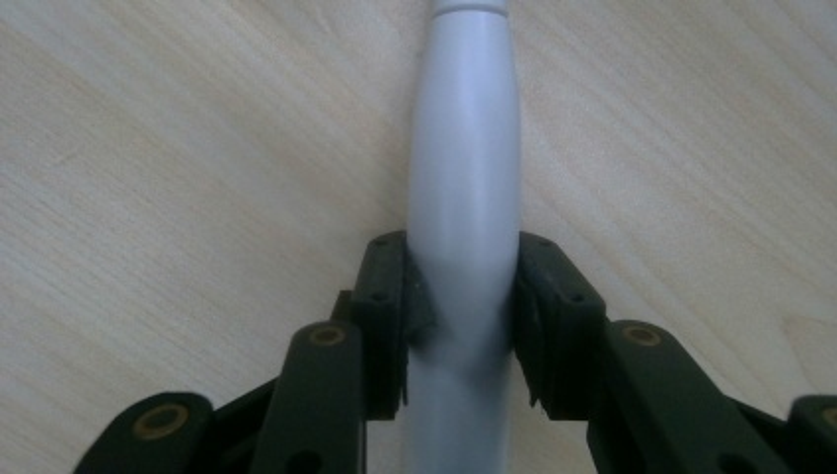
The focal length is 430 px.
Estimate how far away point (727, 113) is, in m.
0.110
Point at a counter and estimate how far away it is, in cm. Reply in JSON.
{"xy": [149, 149], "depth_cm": 10.9}
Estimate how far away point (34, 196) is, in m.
0.111
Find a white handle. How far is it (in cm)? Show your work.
Location: (464, 198)
Edges: (407, 236), (518, 237)
Size in the image = √((518 − 407)² + (237 − 236)²) = 111 px
Physical size ≈ 2.2 cm
Distance = focal length × physical size ÷ size in the image = 430 × 2.2 ÷ 111 = 8.5 cm
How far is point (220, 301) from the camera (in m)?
0.117
